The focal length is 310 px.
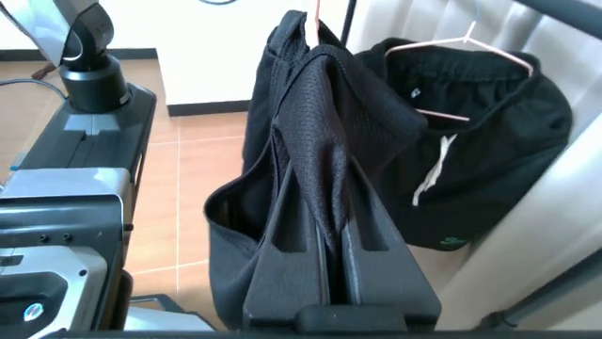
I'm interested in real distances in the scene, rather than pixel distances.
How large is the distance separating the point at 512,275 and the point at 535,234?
0.417ft

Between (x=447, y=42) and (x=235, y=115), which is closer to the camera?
(x=447, y=42)

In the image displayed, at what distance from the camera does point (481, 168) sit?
562mm

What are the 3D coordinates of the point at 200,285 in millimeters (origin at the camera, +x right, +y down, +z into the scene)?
(-382, 448, 1165)

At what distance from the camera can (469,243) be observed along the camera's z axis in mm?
757

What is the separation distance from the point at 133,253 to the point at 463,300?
3.859 feet

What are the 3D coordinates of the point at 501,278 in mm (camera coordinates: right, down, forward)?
(473, 256, 706)

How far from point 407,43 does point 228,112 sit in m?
1.548

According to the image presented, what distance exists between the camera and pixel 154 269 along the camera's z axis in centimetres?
117.7

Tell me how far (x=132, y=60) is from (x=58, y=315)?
2290mm

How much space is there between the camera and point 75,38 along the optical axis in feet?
1.347

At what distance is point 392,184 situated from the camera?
0.598 metres

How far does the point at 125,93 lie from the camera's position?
52.3 centimetres

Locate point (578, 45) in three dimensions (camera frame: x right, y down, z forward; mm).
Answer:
(436, -193, 471)

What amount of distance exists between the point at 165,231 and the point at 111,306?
3.231 ft

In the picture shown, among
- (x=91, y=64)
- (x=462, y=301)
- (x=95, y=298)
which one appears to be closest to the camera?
(x=95, y=298)

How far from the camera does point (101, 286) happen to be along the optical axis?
0.346 metres

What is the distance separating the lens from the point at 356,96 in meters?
0.133

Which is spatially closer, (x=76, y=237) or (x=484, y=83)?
(x=76, y=237)

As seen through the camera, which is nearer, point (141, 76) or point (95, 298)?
point (95, 298)

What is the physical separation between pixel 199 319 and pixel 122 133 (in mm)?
668

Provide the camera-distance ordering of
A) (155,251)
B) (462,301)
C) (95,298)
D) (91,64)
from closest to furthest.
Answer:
(95,298) → (91,64) → (462,301) → (155,251)

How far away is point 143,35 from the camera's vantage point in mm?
2065
